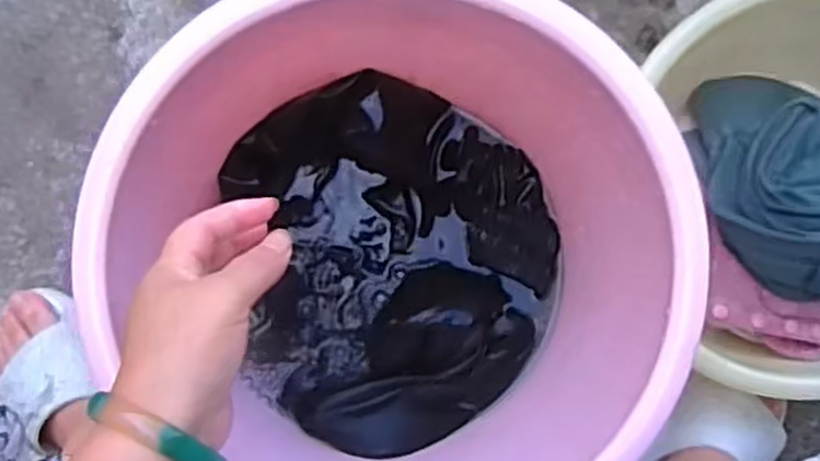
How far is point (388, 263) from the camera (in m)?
0.566
